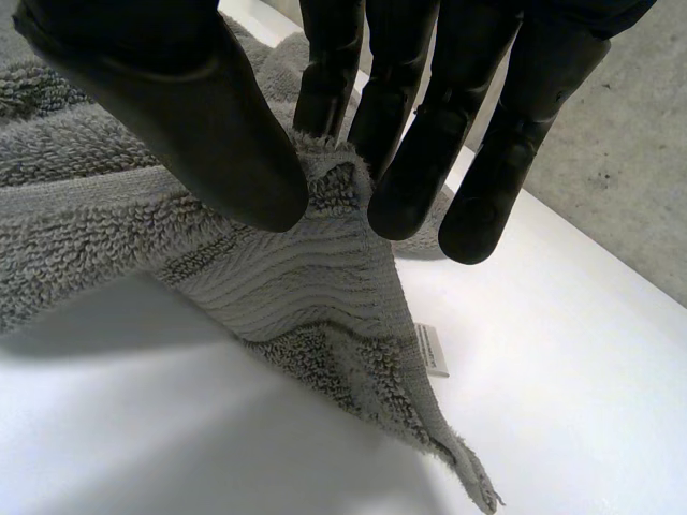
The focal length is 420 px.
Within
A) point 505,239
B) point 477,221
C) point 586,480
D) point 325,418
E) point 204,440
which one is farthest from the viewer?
point 505,239

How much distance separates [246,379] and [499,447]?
0.393 feet

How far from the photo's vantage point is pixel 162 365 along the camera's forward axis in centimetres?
15.1

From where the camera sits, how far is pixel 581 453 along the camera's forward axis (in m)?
0.21

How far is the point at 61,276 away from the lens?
13.5 cm

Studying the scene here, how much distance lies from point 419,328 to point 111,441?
158 mm

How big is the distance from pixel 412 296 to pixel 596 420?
126 millimetres

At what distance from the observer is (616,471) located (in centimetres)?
21.5

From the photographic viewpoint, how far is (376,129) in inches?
5.54

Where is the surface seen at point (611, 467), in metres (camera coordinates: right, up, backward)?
(0.140, -0.110, -0.216)

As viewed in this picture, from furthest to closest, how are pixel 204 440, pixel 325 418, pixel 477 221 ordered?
pixel 325 418 → pixel 204 440 → pixel 477 221

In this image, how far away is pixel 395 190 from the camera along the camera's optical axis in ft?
0.37

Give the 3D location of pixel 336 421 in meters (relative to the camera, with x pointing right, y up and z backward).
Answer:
(-0.001, -0.064, -0.163)

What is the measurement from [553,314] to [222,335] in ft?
0.86

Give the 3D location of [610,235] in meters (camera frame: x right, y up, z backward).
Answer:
(0.374, 0.025, -0.580)

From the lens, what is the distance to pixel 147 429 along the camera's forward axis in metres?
0.13

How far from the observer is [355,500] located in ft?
0.47

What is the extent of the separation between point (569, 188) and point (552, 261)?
9.20 inches

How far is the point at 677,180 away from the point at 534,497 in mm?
522

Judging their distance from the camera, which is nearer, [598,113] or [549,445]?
[549,445]

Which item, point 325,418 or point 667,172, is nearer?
point 325,418

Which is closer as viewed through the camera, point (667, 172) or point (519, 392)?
point (519, 392)

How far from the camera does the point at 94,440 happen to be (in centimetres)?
12.4
